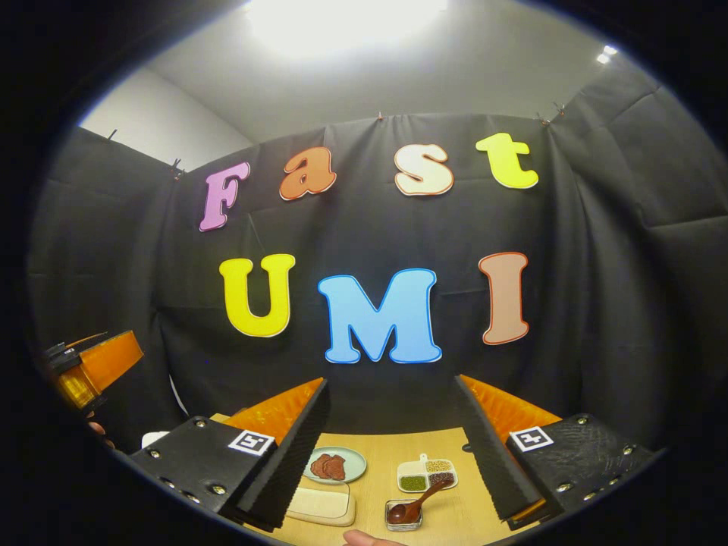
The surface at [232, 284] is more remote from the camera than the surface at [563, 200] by 8.5 in.
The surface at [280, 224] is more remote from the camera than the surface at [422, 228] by 4.1 in.
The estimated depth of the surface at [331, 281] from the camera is 28.3 in.
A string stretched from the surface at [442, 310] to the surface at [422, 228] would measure 10.7 in.
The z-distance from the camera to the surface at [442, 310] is 25.1 in.
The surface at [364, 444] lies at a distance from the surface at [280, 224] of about 34.3 in.
